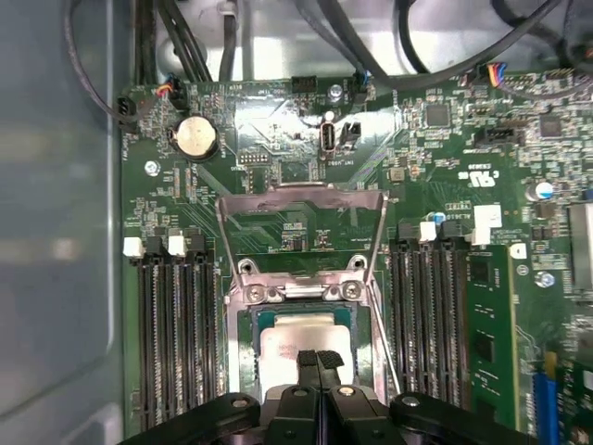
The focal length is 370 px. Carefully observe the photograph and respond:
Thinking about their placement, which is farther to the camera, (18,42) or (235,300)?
(235,300)

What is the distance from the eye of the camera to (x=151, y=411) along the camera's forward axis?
176 millimetres

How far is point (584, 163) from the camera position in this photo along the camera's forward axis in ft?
0.605

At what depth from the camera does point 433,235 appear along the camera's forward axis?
0.542ft

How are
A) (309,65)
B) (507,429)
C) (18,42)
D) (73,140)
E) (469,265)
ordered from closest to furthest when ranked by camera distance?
(507,429) < (18,42) < (73,140) < (469,265) < (309,65)

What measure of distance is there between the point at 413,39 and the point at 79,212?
19.1 centimetres

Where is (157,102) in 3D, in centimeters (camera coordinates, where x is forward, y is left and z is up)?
(18.8, 7.0, 6.4)

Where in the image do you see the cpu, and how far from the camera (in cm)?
(292, 333), 17.3 cm

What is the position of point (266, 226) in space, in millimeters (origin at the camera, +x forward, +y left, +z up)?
(184, 14, 0)

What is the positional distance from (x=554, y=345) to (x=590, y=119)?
0.116 meters

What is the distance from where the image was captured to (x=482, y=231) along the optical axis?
16.2 centimetres

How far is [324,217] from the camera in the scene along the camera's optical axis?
0.184 meters

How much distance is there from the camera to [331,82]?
0.188 metres

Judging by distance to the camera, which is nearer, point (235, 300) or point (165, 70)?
point (235, 300)

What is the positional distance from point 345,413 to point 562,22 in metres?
0.219

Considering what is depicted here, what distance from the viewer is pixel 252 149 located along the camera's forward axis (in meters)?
0.186

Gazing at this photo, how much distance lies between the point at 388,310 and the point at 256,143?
106 mm

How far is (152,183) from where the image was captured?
18.5 cm

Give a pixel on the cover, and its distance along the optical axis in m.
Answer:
(296, 192), 0.184 m
